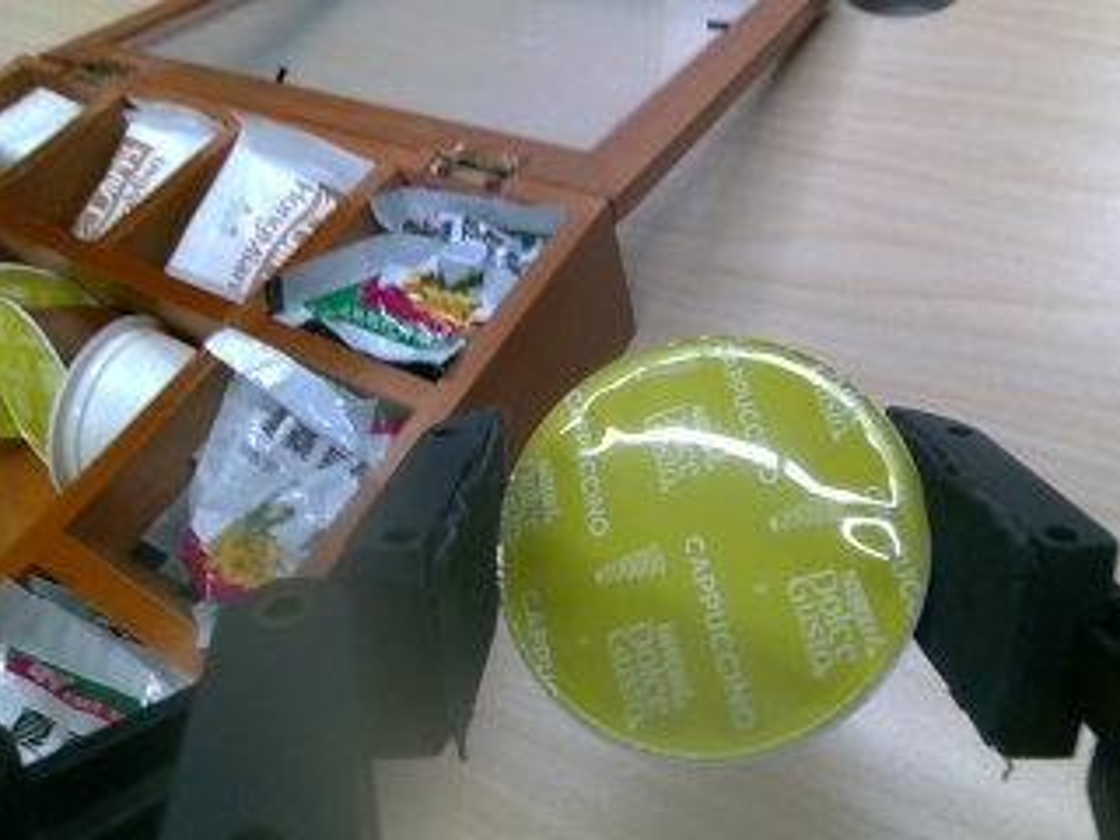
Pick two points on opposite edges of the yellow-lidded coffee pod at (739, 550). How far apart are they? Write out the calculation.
Physical span ≈ 4.8 cm
Edges: (506, 531), (925, 566)
Span in pixels = √((925 − 506)² + (566 − 531)²) = 420 px
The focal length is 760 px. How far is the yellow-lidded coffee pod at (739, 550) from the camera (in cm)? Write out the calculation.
Distance from the camera = focal length × physical span ÷ span in pixels = 760 × 4.8 ÷ 420 = 8.7 cm
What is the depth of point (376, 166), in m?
0.209
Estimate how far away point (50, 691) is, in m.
0.148
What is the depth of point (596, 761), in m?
0.166
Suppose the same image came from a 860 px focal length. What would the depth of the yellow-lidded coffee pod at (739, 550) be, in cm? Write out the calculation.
Distance from the camera = focal length × physical span ÷ span in pixels = 860 × 4.8 ÷ 420 = 9.8 cm
